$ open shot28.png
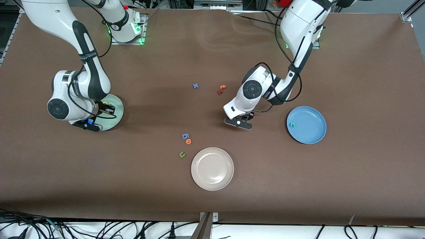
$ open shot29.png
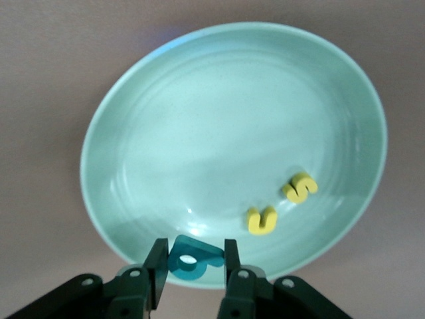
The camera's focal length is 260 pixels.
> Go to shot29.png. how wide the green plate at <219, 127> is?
19.0 cm.
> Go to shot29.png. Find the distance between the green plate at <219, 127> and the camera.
17.2 cm.
